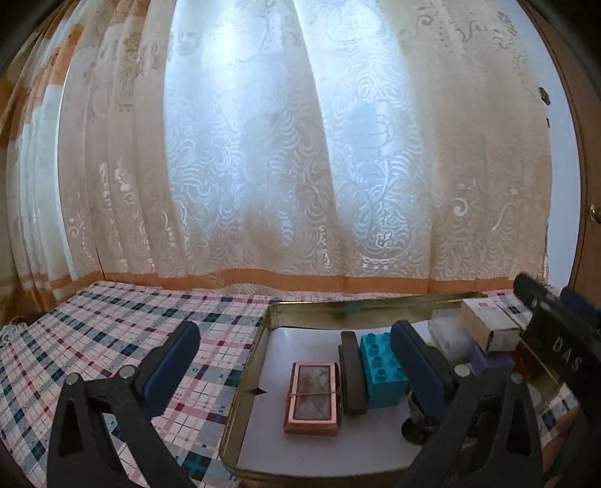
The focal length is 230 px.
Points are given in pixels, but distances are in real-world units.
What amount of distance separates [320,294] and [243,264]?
146 millimetres

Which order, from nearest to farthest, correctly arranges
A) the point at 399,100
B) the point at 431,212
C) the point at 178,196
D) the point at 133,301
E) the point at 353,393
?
the point at 353,393 → the point at 399,100 → the point at 431,212 → the point at 178,196 → the point at 133,301

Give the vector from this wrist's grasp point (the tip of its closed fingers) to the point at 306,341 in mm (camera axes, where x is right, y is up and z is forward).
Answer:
(15, -62, 122)

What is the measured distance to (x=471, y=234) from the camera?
295 mm

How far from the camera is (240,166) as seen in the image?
14.28 inches

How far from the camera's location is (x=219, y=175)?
14.18 inches

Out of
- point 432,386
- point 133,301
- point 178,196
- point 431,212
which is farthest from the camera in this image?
point 133,301

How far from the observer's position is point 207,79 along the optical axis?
292mm

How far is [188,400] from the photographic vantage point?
17.9cm

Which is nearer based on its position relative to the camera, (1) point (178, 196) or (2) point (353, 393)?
(2) point (353, 393)

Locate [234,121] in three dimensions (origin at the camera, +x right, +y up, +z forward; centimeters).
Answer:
(-10.1, 23.4, 33.7)

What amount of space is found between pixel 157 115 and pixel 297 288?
398 mm

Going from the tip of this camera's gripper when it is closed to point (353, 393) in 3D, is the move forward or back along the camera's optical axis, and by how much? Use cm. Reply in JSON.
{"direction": "forward", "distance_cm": 2.6}

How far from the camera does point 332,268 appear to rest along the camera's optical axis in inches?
14.39

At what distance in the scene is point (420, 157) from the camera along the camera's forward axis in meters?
0.27

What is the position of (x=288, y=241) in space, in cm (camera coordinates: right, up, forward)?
(-0.8, 2.5, 36.0)

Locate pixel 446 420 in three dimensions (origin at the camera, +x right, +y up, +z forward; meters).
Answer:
(0.044, -0.047, 0.042)

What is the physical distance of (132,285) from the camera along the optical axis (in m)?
0.44

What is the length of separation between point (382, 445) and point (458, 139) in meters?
0.40

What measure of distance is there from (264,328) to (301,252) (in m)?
0.16

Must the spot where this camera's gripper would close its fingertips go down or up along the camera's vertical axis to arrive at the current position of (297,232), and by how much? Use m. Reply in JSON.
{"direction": "up", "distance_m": 0.071}

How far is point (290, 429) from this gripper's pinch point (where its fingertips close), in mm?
99

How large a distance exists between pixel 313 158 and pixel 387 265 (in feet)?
0.66

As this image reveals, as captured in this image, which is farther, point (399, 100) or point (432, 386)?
point (399, 100)

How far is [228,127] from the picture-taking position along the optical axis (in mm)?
344

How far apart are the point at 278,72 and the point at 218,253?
1.058 feet
